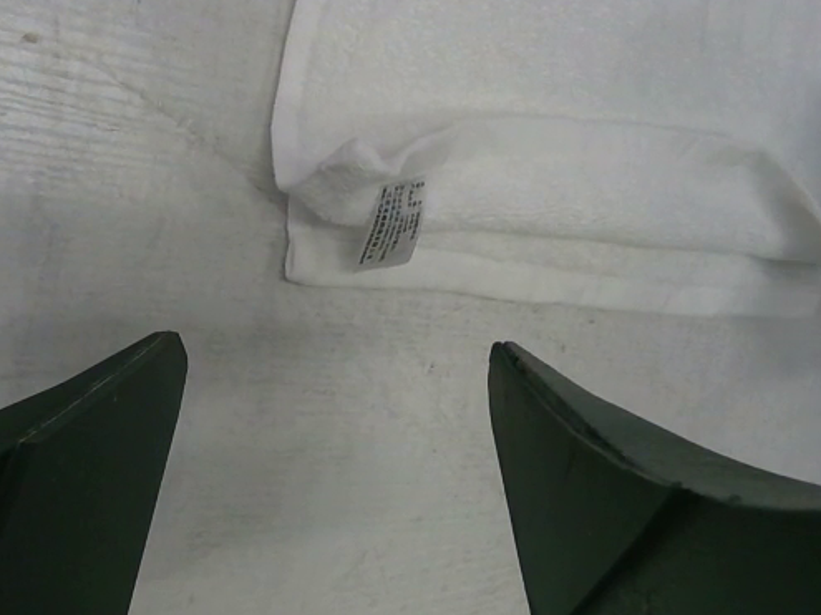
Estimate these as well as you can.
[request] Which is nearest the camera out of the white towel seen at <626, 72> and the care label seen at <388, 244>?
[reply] The care label.
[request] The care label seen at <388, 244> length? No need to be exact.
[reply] 3 centimetres.
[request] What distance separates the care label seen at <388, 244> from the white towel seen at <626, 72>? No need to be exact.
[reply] 15 centimetres.
